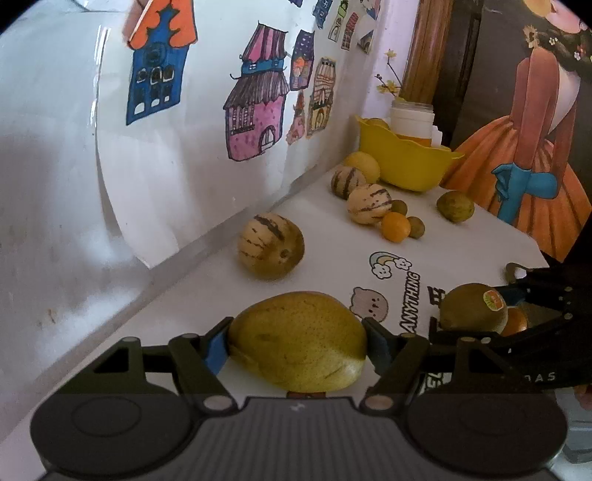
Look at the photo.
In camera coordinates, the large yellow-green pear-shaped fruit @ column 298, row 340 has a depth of 11.7 cm.
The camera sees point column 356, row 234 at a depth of 30.2 cm.
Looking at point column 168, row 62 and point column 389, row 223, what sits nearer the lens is point column 168, row 62.
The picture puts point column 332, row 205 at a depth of 34.9 cm.
